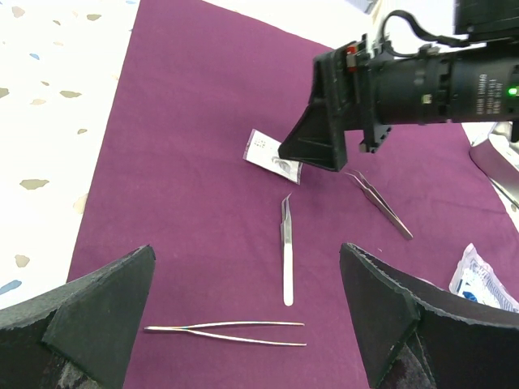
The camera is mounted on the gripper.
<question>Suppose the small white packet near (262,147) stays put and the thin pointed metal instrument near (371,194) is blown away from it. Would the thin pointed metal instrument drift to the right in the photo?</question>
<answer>yes</answer>
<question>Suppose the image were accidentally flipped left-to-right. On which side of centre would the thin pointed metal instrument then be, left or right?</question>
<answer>left</answer>
